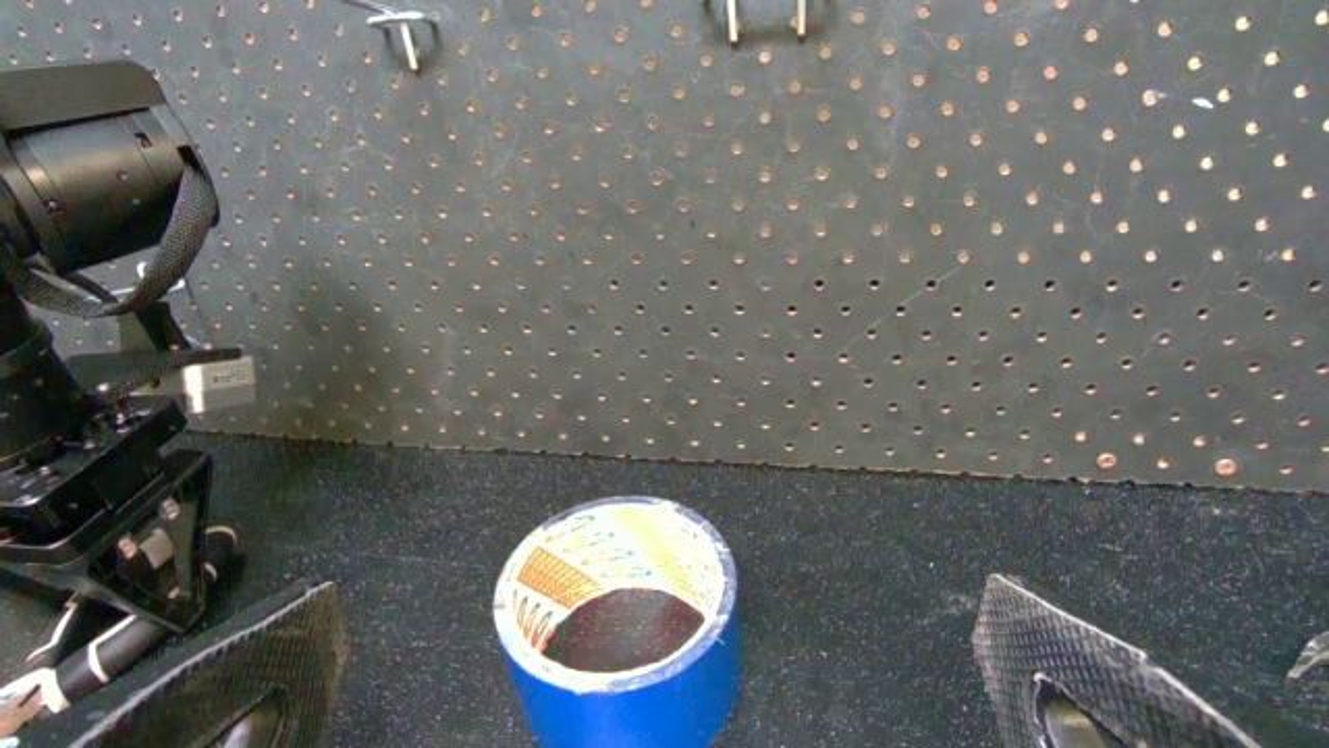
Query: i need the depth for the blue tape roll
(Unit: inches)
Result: 11.3 in.
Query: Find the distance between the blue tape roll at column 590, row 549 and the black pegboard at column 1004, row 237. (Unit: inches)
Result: 9.1 in.
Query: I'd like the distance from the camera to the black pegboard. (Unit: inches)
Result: 12.0 in.
